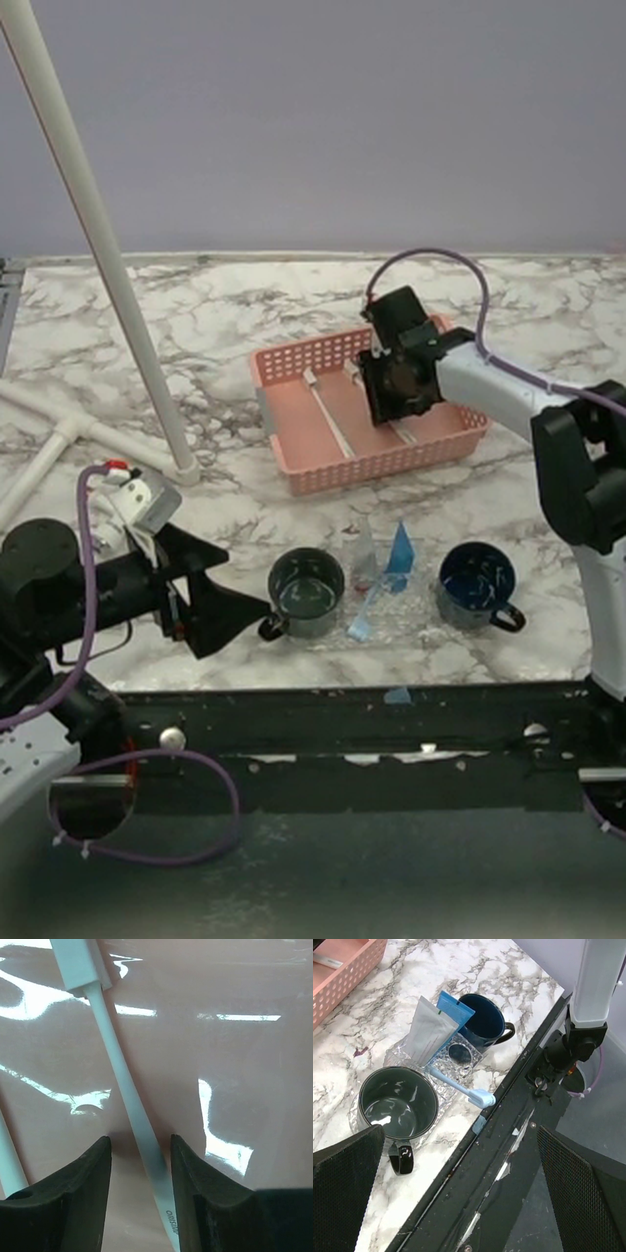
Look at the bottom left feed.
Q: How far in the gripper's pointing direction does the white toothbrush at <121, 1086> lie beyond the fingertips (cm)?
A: roughly 1.5 cm
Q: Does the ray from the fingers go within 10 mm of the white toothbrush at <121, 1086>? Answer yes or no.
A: no
